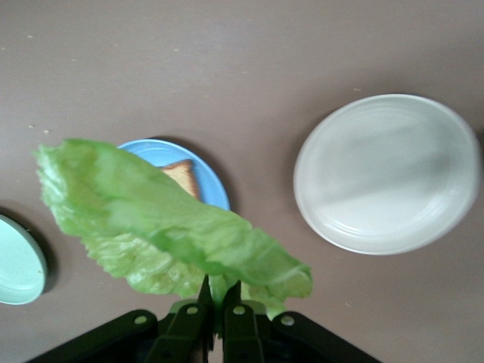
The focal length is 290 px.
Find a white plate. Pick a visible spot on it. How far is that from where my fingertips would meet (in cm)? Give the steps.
Where the fingertips would meet: pixel (224, 289), depth ≈ 16.4 cm
White plate: pixel (386, 173), depth ≈ 36.2 cm
Ahead = object depth - fingertip depth = 36.2 - 16.4 = 19.8 cm
Right of the fingertips ≈ 18.9 cm
Down from the fingertips ≈ -7.1 cm
Total distance = sqrt(ahead^2 + right^2 + down^2) = sqrt(19.8^2 + 18.9^2 + (-7.1)^2) = 28.3 cm
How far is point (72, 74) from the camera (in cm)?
38.4
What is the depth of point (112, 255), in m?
0.146
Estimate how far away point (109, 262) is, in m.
0.148
